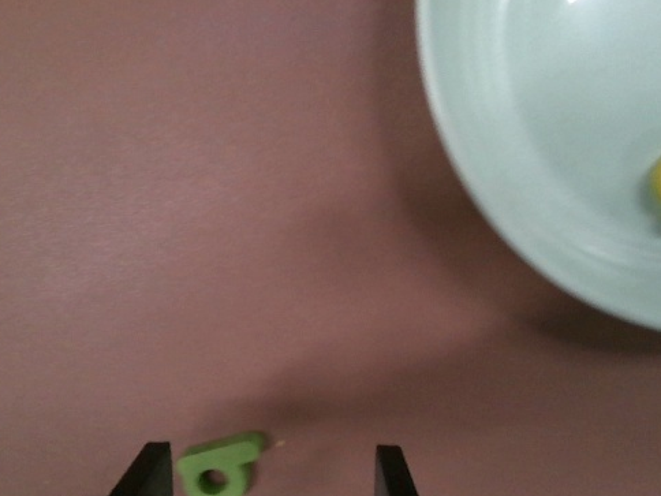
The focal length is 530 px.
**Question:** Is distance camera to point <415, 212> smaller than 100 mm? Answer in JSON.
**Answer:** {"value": false}

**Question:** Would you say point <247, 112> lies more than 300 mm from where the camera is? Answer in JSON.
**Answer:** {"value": false}

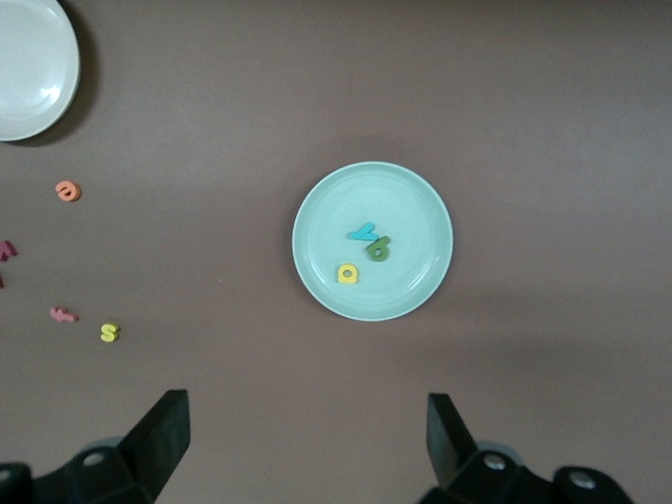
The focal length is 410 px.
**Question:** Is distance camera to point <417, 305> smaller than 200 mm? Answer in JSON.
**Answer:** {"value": false}

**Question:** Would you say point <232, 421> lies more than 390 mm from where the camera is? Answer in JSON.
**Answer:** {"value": true}

